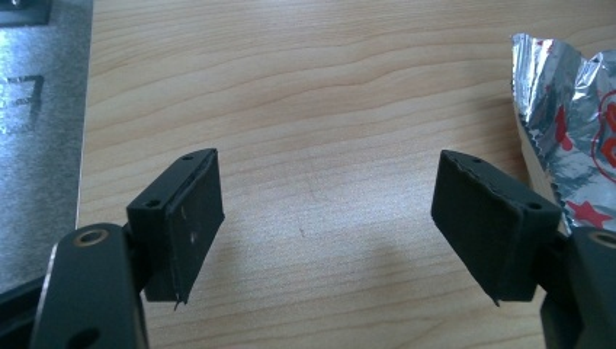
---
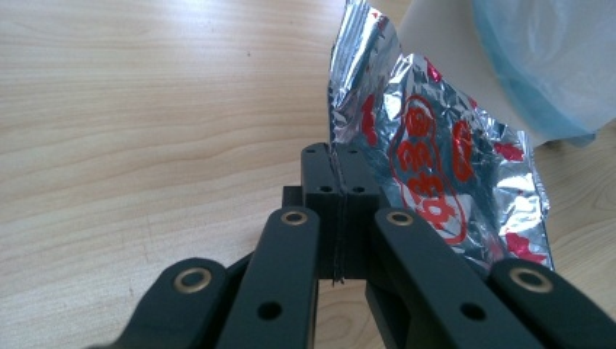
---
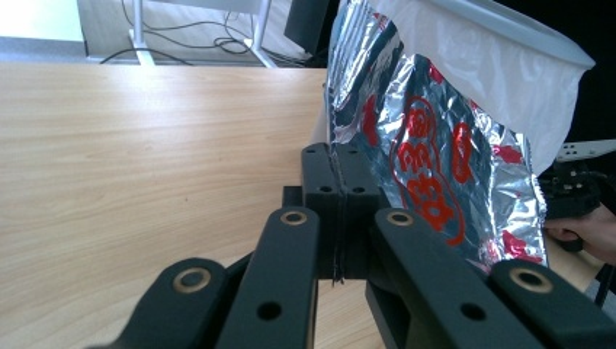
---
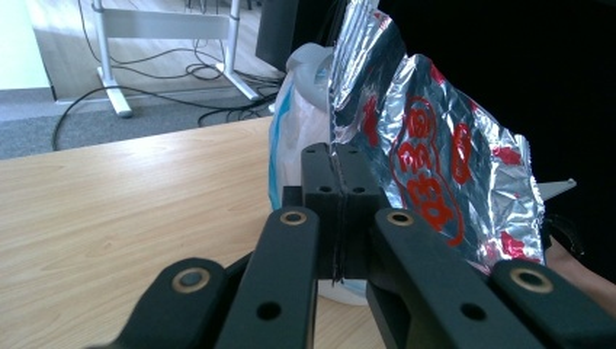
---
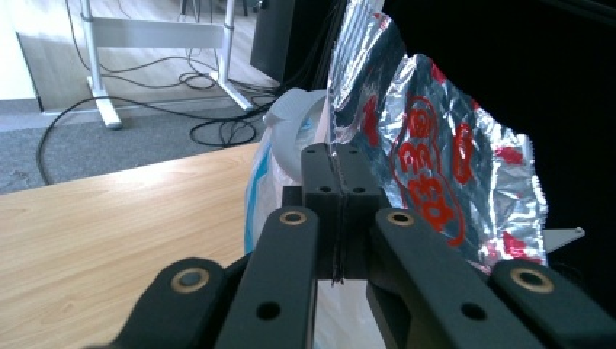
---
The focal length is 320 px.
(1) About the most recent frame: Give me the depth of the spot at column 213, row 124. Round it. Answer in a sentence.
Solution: The estimated depth of the spot at column 213, row 124 from the camera is 181 cm.
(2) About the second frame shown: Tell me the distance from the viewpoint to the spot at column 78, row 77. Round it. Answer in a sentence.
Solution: The estimated depth of the spot at column 78, row 77 from the camera is 20 cm.
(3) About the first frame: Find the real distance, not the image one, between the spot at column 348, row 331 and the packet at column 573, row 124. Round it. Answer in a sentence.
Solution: The estimated distance from the packet at column 573, row 124 to the spot at column 348, row 331 is 14 cm.
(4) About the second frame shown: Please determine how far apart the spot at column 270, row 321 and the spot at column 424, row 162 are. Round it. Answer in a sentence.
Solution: The actual distance between the spot at column 270, row 321 and the spot at column 424, row 162 is close to 13 cm.
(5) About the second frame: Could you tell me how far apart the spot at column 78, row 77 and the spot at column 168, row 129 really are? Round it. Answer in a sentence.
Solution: The spot at column 78, row 77 and the spot at column 168, row 129 sit about 7 cm from each other.
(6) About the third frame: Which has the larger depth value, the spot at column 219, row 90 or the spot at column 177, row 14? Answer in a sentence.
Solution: Of the spot at column 219, row 90 and the spot at column 177, row 14, the more distant from the viewpoint is the spot at column 177, row 14.
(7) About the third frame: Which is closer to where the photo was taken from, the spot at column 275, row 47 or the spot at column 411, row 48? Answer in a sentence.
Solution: Of the spot at column 275, row 47 and the spot at column 411, row 48, the lower depth value goes to the spot at column 411, row 48.
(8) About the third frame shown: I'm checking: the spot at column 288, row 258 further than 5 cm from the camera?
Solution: yes
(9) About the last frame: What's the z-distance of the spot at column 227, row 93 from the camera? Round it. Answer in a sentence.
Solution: The range from the camera to the spot at column 227, row 93 is 212 cm.
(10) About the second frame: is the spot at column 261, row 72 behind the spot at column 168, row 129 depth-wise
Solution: yes
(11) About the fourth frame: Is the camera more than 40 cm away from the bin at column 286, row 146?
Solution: no
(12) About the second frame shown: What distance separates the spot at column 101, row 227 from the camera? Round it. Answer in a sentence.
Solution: From the lens, the spot at column 101, row 227 is about 15 cm away.
